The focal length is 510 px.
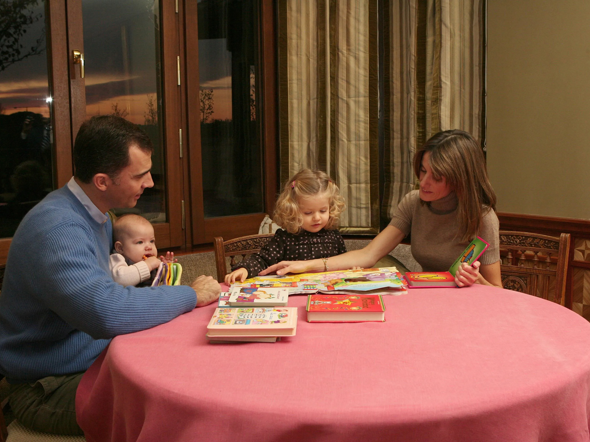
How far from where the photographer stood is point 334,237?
8.27 ft

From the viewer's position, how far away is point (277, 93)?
10.8 ft

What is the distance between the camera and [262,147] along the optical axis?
10.8 ft

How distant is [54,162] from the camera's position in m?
2.52

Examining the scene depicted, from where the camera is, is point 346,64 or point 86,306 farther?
point 346,64

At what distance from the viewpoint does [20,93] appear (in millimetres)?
2421

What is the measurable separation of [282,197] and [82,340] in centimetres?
117

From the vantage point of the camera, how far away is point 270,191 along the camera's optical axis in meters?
3.32

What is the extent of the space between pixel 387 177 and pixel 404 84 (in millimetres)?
562

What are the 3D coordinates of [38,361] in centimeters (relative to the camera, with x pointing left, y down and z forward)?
(75, 41, 150)

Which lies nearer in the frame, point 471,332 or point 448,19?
point 471,332

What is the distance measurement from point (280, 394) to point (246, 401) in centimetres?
6

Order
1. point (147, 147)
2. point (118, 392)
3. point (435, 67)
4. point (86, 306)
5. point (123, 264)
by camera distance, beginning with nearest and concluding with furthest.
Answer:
1. point (118, 392)
2. point (86, 306)
3. point (147, 147)
4. point (123, 264)
5. point (435, 67)

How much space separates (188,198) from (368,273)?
1495mm

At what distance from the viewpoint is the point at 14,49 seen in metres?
2.38

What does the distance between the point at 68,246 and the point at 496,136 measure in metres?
2.34

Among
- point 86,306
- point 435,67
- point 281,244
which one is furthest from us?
point 435,67

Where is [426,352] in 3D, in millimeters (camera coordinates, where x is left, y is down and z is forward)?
(-292, 291, 1137)

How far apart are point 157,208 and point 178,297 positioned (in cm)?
153

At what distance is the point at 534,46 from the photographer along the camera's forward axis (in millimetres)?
2640

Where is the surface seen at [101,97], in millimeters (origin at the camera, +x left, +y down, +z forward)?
(1006, -644, 2685)

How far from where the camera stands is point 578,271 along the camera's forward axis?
2.62m

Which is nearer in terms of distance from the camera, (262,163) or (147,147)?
(147,147)
